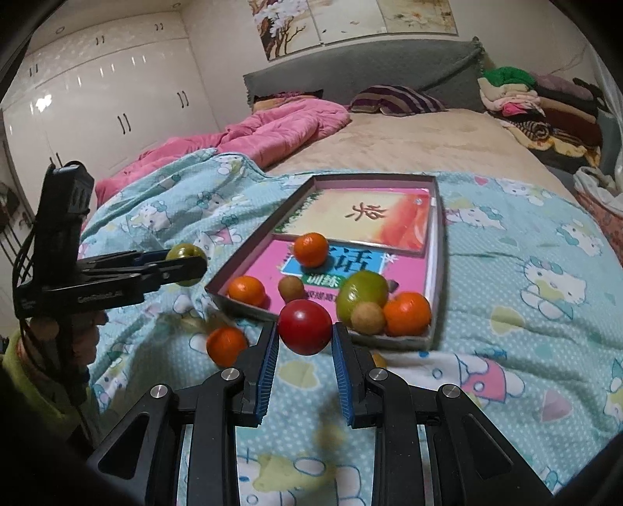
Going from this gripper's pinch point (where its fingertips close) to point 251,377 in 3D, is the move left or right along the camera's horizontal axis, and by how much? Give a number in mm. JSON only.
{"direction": "left", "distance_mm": 21}

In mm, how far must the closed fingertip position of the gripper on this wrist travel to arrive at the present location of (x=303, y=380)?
69

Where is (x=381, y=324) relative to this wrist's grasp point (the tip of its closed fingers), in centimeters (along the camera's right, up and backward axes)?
(4.9, -0.3, -2.5)

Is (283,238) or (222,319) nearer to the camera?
(222,319)

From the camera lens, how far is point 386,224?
0.955 ft

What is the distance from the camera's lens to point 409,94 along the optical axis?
106.3 centimetres

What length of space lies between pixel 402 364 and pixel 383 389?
9.8 centimetres

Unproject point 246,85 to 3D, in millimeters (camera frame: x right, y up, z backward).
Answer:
(-599, 1803, -1834)

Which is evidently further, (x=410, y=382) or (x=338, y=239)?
(x=338, y=239)

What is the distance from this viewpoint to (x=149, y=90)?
61.58 inches

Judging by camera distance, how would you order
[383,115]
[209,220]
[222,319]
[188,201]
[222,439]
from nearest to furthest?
[222,439], [222,319], [209,220], [188,201], [383,115]

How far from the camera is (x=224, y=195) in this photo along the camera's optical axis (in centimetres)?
51.6

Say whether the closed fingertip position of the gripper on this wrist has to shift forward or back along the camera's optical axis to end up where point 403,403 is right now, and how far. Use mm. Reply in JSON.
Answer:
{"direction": "back", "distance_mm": 66}

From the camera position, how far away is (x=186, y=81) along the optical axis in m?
1.90

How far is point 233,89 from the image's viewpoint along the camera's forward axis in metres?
2.06

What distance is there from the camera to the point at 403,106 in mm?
1063

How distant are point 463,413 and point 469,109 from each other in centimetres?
200.7

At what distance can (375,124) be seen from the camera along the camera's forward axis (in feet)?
3.06

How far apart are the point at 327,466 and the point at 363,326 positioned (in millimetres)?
104

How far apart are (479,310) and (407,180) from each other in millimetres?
263

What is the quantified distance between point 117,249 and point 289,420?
1.354ft

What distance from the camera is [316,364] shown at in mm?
182

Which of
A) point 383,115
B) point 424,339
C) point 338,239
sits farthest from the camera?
point 383,115

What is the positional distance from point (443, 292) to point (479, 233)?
11.7 centimetres

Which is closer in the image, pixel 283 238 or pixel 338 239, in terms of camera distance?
pixel 338 239

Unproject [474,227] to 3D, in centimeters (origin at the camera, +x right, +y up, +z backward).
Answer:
(21.7, 5.1, -25.5)

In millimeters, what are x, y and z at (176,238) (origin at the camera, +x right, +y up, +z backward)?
(-258, 56, -423)
